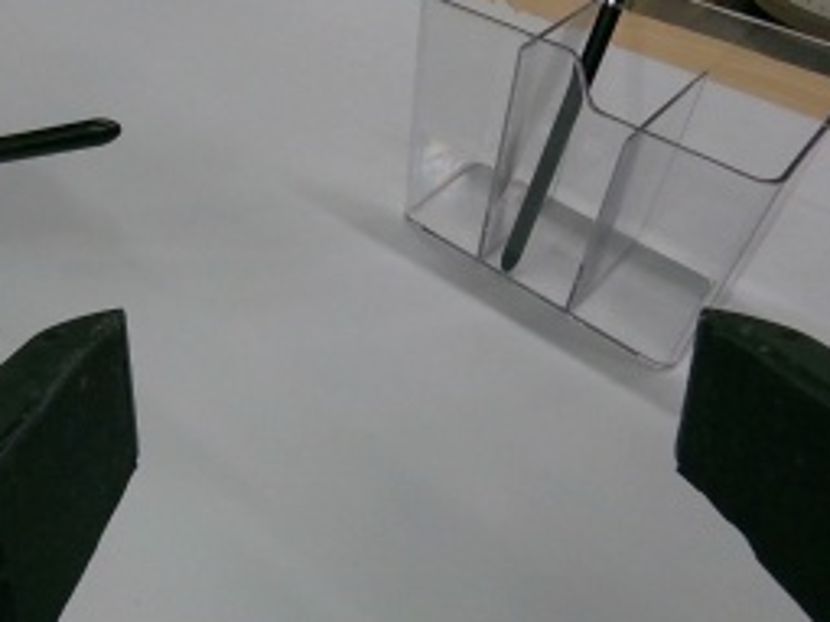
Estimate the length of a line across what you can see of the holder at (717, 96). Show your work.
Real size ≈ 12.6 cm
Edge pixels: (423, 17), (769, 218)
Apparent size = √((769 - 423)² + (218 - 17)²) = 400 px
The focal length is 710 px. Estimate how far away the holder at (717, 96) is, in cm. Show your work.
Distance from the camera = focal length · real size / apparent size = 710 · 12.6 / 400 = 22.4 cm
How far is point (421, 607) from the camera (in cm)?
19.8
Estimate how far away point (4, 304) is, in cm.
27.5
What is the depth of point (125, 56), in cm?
40.7
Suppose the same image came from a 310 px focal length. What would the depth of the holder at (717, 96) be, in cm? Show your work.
Distance from the camera = focal length · real size / apparent size = 310 · 12.6 / 400 = 9.8 cm
